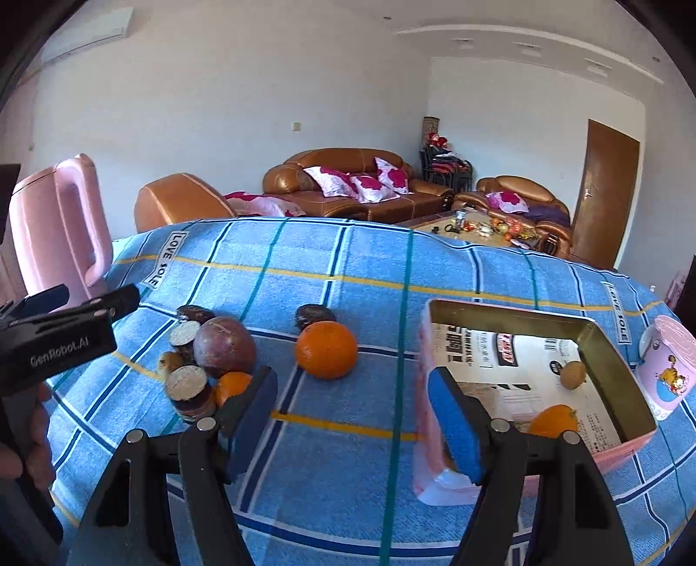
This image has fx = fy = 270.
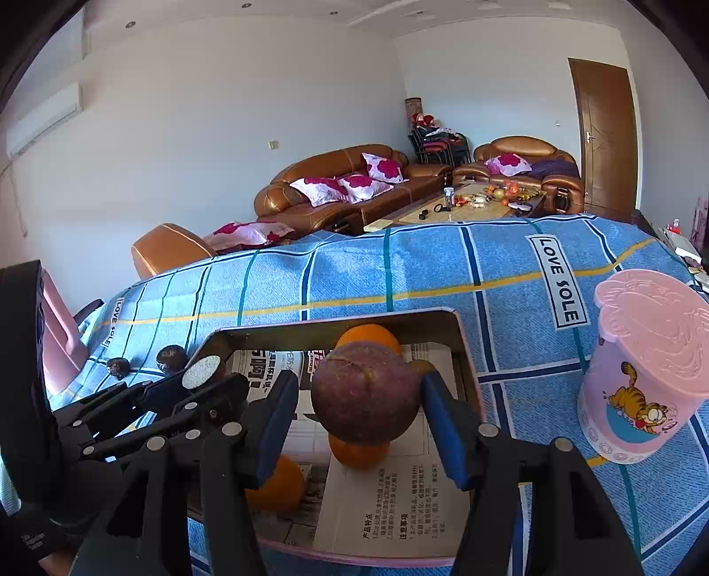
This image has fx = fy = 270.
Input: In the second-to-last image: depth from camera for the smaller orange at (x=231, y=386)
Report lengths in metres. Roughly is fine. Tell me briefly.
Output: Around 0.15 meters.
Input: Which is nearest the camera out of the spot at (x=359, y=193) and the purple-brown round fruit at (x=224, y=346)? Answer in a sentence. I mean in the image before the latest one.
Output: I'd say the purple-brown round fruit at (x=224, y=346).
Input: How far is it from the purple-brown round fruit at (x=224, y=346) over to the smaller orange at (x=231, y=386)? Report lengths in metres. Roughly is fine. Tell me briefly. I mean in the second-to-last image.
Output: Straight line: 0.03 meters.
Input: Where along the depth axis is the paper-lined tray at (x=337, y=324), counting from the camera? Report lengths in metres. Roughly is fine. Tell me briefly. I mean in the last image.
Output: Around 0.20 meters.
